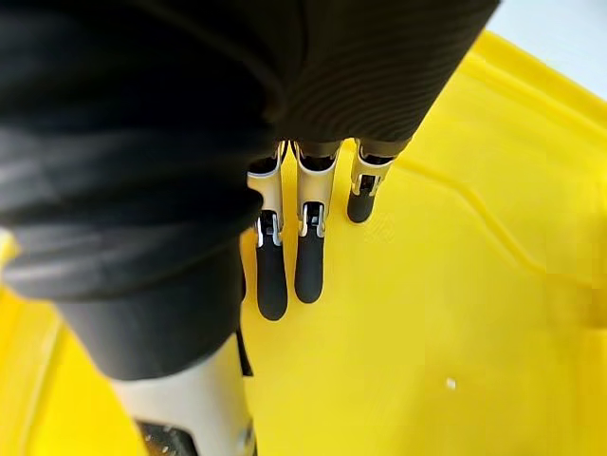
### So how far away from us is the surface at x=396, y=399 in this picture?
About 16.5 cm.

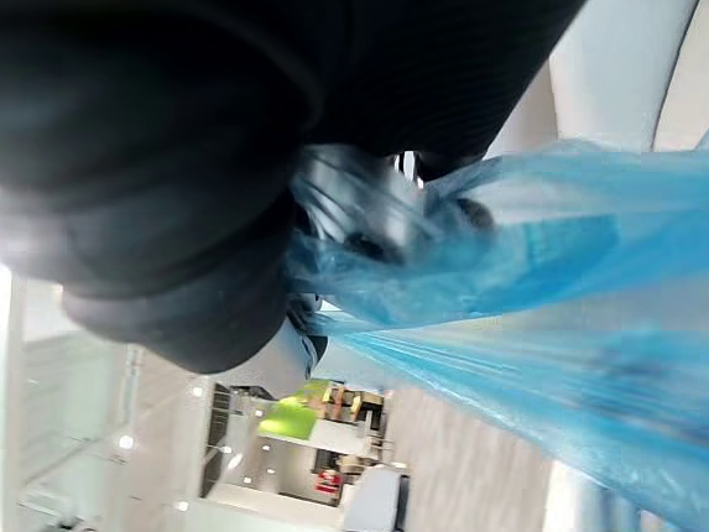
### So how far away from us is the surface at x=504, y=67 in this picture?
About 7.0 cm.

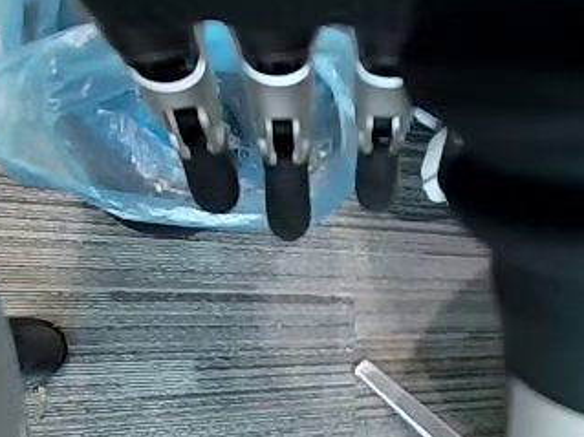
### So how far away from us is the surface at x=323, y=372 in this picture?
About 62.3 cm.

